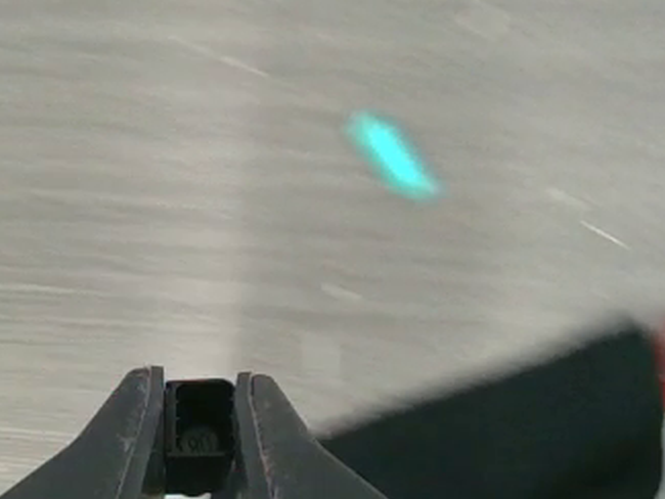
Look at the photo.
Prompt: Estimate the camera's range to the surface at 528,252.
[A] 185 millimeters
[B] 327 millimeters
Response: B

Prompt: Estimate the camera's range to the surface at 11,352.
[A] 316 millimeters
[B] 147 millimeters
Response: A

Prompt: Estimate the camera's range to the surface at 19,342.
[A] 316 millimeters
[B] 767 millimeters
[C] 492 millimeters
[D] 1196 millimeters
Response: A

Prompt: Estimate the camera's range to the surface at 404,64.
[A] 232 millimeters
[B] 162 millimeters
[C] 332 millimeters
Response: C

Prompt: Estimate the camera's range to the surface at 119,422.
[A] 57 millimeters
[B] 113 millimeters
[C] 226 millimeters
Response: B

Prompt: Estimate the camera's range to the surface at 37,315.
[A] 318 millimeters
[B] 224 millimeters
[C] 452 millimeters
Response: A

